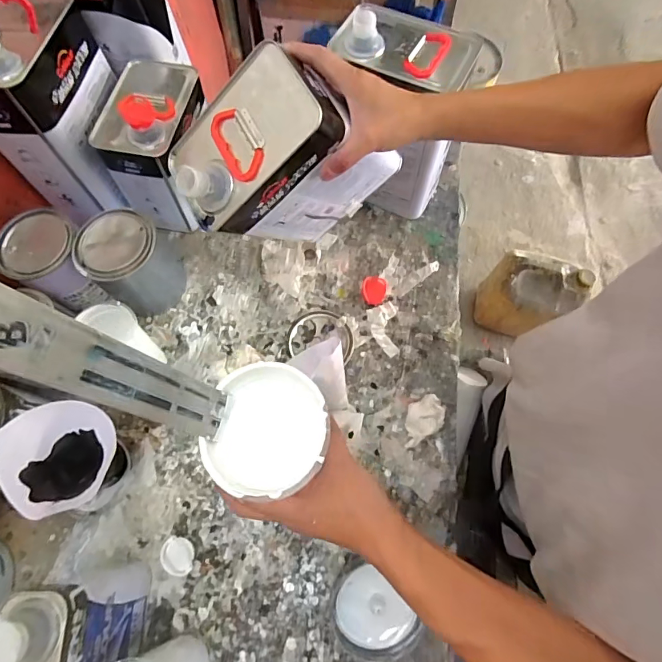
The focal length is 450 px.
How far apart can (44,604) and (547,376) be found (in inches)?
18.89

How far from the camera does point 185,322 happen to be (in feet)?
2.170

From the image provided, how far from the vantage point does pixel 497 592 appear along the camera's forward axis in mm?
340

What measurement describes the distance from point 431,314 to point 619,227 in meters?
1.353

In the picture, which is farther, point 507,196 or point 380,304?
point 507,196

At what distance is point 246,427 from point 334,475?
0.276 feet

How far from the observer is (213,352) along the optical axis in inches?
25.19

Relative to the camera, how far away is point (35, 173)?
1.874 ft

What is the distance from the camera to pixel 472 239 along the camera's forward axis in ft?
5.029

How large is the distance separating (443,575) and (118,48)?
722 millimetres

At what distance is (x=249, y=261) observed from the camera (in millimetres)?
689

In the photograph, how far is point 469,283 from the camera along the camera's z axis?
153.8cm

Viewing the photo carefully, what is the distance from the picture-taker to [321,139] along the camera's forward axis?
380 millimetres

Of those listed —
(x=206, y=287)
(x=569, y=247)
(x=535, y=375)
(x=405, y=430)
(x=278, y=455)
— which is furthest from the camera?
(x=569, y=247)

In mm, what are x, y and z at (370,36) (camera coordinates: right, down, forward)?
(46, -345, 484)

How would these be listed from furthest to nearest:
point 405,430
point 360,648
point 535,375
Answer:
point 405,430, point 360,648, point 535,375

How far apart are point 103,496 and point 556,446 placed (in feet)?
1.708

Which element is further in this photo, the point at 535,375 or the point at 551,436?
the point at 535,375

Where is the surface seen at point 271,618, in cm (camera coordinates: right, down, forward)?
(-6.7, 31.5, 54.2)

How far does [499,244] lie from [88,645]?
1522 millimetres

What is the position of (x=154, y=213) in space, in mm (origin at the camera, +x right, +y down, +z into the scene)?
(-270, -183, 659)

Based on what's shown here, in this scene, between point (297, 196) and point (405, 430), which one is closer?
point (297, 196)

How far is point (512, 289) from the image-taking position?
3.969 ft
